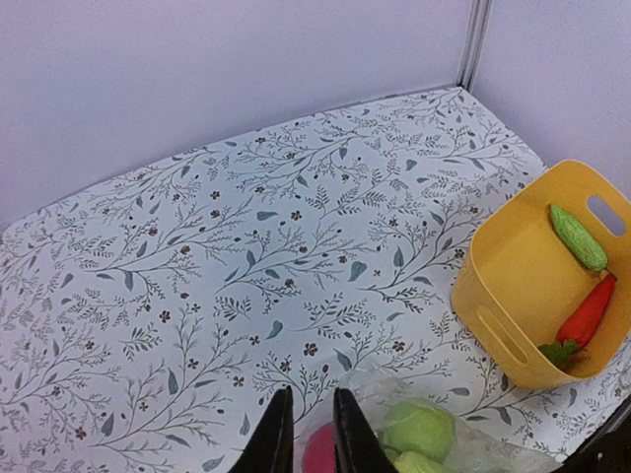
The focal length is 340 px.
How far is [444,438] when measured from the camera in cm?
25.3

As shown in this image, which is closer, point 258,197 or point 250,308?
point 250,308

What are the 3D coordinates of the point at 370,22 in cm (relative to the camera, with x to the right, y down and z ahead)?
(10.9, -39.6, 54.4)

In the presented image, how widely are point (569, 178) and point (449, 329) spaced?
0.301 metres

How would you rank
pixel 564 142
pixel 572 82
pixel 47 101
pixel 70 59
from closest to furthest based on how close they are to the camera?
1. pixel 70 59
2. pixel 47 101
3. pixel 572 82
4. pixel 564 142

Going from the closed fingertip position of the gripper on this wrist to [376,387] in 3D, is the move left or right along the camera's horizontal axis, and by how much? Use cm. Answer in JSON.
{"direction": "right", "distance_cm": 6.9}

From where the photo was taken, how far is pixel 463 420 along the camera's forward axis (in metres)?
0.316

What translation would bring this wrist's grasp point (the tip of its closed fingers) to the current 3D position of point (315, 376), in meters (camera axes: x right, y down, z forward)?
(0.003, 0.114, 0.267)

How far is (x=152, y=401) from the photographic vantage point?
0.343 metres

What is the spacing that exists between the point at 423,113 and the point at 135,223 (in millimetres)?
582

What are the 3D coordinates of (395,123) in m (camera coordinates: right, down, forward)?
(0.162, -0.210, 0.617)

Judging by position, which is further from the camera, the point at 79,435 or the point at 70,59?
the point at 70,59

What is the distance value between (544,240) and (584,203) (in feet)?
0.299

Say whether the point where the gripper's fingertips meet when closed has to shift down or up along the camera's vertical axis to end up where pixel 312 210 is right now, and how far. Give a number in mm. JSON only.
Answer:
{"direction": "up", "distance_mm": 84}

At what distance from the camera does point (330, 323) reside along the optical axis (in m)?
0.398

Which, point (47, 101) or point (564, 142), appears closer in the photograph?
point (47, 101)

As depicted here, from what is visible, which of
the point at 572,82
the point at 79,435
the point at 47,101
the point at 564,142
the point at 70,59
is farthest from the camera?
the point at 564,142

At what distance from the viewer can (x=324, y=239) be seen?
1.537ft

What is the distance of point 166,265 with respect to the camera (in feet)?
1.493

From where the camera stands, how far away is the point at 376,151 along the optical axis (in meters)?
0.571

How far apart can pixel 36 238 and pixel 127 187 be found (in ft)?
0.722

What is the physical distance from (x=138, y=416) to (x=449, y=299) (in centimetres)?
42.0

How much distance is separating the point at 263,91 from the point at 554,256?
0.574 metres

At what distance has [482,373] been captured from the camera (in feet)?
1.130

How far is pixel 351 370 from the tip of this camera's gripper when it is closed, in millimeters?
293

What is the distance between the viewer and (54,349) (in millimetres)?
377

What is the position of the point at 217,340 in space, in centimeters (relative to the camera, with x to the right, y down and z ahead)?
(-11.7, 13.4, 39.0)
